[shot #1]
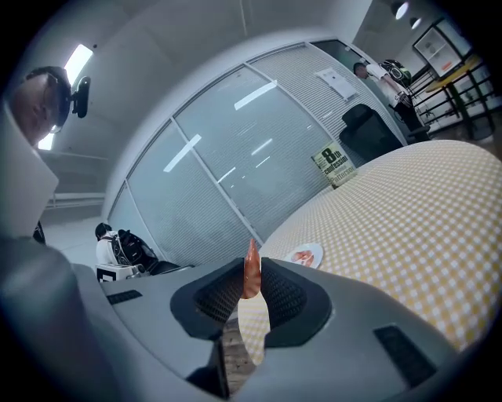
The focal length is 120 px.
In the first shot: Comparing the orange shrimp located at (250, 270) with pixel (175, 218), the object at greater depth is pixel (175, 218).
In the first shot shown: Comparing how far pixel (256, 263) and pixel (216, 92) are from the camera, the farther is pixel (216, 92).
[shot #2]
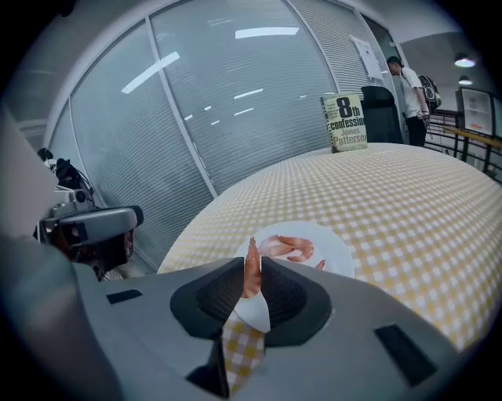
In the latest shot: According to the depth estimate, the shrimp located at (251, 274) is 10.3 centimetres from the camera.
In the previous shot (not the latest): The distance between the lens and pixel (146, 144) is 113.2 centimetres.
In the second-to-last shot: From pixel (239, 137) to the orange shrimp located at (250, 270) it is 111.5 centimetres.
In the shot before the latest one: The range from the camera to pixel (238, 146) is 101.0 centimetres.
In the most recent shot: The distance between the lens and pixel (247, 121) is 61.7 centimetres.
